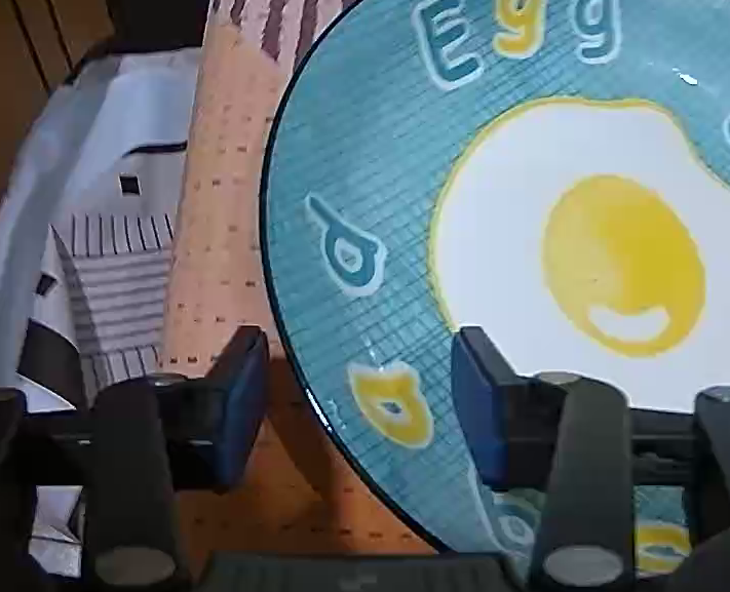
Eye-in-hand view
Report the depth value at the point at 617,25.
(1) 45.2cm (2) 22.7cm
(2)
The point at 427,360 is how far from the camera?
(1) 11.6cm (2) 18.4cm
(2)
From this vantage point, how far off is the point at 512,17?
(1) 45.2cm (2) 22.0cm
(2)
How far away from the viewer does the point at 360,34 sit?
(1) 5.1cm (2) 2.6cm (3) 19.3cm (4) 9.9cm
(3)
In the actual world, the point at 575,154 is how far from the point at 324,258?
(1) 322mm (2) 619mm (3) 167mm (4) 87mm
(4)
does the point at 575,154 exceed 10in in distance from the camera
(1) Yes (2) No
(2)
